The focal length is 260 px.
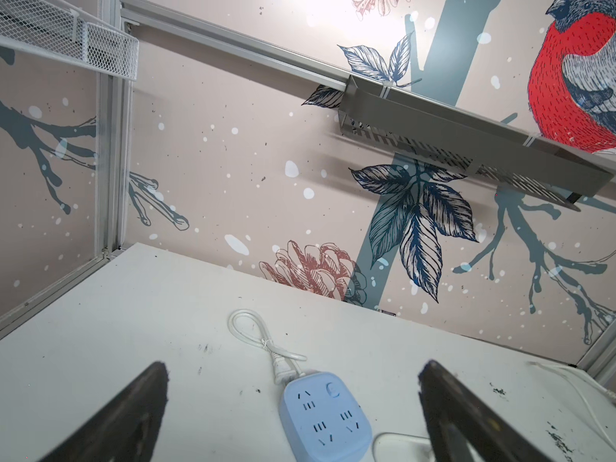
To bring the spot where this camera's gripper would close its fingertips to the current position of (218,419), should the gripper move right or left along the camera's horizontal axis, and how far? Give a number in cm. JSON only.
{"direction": "left", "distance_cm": 10.1}

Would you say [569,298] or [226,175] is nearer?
[226,175]

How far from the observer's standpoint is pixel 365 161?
55.0 cm

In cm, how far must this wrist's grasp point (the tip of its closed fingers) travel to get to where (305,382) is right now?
29.9

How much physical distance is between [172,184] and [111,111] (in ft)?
0.522

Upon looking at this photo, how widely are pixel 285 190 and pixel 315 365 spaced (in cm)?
32.2

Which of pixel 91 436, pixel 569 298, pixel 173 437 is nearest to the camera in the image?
pixel 91 436

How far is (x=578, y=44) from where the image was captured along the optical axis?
0.492 metres

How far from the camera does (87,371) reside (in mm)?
301

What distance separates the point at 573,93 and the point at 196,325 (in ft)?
2.598

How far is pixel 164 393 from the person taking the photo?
0.304 ft

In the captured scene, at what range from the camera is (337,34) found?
469 mm

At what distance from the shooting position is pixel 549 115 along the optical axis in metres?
0.530

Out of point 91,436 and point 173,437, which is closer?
point 91,436

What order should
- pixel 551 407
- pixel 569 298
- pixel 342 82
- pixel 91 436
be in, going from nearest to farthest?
pixel 91 436 → pixel 342 82 → pixel 551 407 → pixel 569 298

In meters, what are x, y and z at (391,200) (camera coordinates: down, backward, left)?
(-0.062, -0.580, -0.181)

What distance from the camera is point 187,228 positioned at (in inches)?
22.56

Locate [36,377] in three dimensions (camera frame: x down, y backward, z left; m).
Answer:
(0.155, -0.277, 0.308)

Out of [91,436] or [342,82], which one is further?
[342,82]

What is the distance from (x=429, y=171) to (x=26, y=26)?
25.73 inches

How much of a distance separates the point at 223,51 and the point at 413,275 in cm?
60.2

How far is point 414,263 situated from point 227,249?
440 mm

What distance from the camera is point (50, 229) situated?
41.4cm

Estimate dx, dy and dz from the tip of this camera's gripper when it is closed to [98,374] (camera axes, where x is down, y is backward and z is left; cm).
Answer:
(11.4, -20.9, 24.9)

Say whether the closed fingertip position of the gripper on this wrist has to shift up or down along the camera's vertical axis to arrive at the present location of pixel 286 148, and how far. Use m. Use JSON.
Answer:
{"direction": "up", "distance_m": 0.209}

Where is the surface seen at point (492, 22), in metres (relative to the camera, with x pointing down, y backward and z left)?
(-0.349, -0.477, -0.328)

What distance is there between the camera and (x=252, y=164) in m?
0.537
